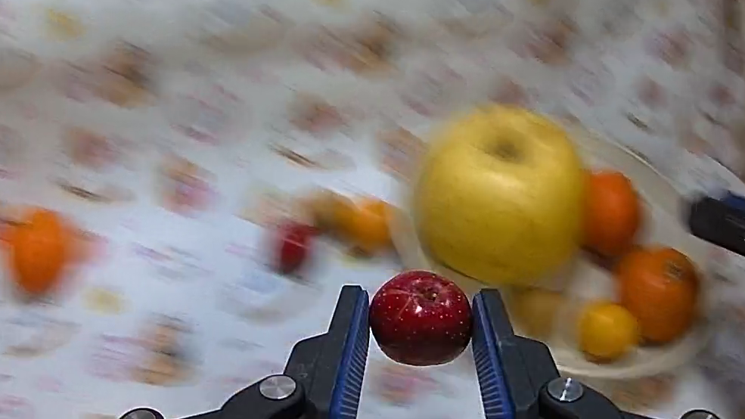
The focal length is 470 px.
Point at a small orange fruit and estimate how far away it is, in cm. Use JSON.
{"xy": [659, 281], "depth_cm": 19.9}
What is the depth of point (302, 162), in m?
0.27
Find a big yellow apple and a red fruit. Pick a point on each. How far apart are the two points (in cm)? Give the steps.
Big yellow apple: pixel (499, 196), depth ≈ 18.8 cm
Red fruit: pixel (419, 315), depth ≈ 11.3 cm
Gap in the image plane ≈ 4.3 cm
Depth gap = 18.8 - 11.3 = 7.5 cm
Total distance = √(gap in the image plane² + depth gap²) = √(4.3² + 7.5²) = 8.6 cm
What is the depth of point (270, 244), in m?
0.24
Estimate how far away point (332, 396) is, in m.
0.08
